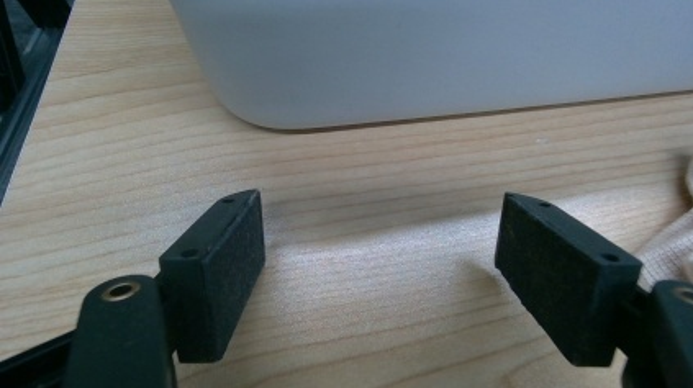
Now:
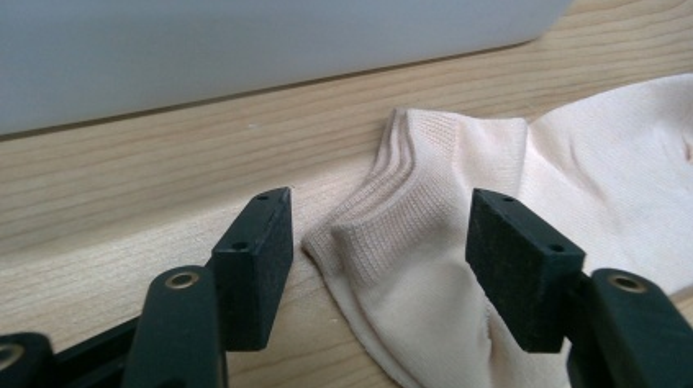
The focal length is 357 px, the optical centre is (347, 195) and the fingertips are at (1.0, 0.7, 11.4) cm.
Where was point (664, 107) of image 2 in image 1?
out of view
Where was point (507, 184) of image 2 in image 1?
out of view
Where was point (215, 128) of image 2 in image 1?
[506, 139]
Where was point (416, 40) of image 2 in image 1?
out of view
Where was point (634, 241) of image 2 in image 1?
out of view
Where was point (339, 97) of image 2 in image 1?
[621, 121]
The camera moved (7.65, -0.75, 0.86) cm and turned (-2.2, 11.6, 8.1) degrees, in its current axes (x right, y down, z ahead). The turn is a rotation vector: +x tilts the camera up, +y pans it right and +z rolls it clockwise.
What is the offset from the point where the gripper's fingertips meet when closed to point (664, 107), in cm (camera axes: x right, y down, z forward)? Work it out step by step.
Same point in image 1: out of view, so can't triangulate
Estimated depth ≈ 16.5 cm
Right of the camera ≈ 14.8 cm
Down from the camera ≈ -4.1 cm
Offset = (right, down, depth) - fingertips = (14.8, -4.1, 16.5) - (1.0, 0.7, 11.4) = (13.8, -4.8, 5.1) cm
Between the fingers? no
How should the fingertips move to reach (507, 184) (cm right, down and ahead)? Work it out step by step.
Same point in image 1: out of view, so can't triangulate
Estimated depth ≈ 12.3 cm
Right of the camera = (x - centre x) · depth / focal length = (507 - 347) · 12.3 / 357 = 5.5 cm
Down from the camera = (y - centre y) · depth / focal length = (184 - 195) · 12.3 / 357 = -0.4 cm
Offset = (right, down, depth) - fingertips = (5.5, -0.4, 12.3) - (1.0, 0.7, 11.4) = (4.5, -1.1, 0.9) cm
Between the fingers? maybe
